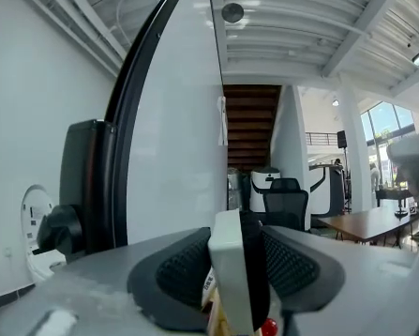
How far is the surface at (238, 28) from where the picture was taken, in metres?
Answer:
1.227
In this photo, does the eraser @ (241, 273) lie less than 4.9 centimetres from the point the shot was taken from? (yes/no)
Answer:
No.
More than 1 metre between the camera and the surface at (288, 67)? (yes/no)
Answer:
Yes.
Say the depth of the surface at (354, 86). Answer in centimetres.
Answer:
138.8
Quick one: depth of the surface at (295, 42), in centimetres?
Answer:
122.1
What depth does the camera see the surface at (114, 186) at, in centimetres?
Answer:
8.2
